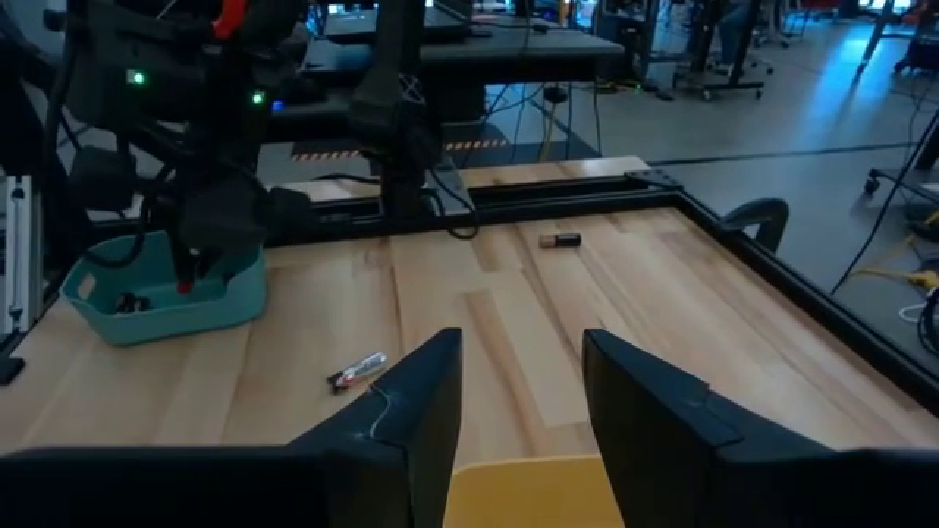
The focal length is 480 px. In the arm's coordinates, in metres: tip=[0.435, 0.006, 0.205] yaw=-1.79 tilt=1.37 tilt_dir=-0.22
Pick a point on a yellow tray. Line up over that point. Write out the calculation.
Yellow tray: at (530, 496)
Going straight down, the gripper lands: below the picture
Error right in the picture ≈ 0.019 m
Error up in the picture ≈ 0.078 m
Picture right, in the arm's axes = (cos(yaw), sin(yaw)) = (cos(-1.79), sin(-1.79)) = (-0.217, -0.976)
Picture up, in the arm's axes = (-sin(yaw), cos(yaw)) = (0.976, -0.217)
Move = error right × picture right + error up × picture up = 0.019 × (-0.217, -0.976) + 0.078 × (0.976, -0.217) = (0.072, -0.035) m
New position = tip + move = (0.435, 0.006) + (0.072, -0.035) = (0.507, -0.029) m
Distance to move = √(0.072² + (-0.035)²) = 0.080 m
Lined up before moving (within 0.02 m)? 0.080 ≥ 0.02, so no
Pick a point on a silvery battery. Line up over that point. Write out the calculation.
Silvery battery: at (357, 371)
Going straight down, the gripper lands: below the picture
Error right in the picture ≈ -0.108 m
Error up in the picture ≈ 0.197 m
Picture right, in the arm's axes = (cos(yaw), sin(yaw)) = (cos(-1.79), sin(-1.79)) = (-0.217, -0.976)
Picture up, in the arm's axes = (-sin(yaw), cos(yaw)) = (0.976, -0.217)
Move = error right × picture right + error up × picture up = -0.108 × (-0.217, -0.976) + 0.197 × (0.976, -0.217) = (0.216, 0.063) m
New position = tip + move = (0.435, 0.006) + (0.216, 0.063) = (0.651, 0.069) m
Distance to move = √(0.216² + 0.063²) = 0.225 m
Lined up before moving (within 0.02 m)? 0.225 ≥ 0.02, so no
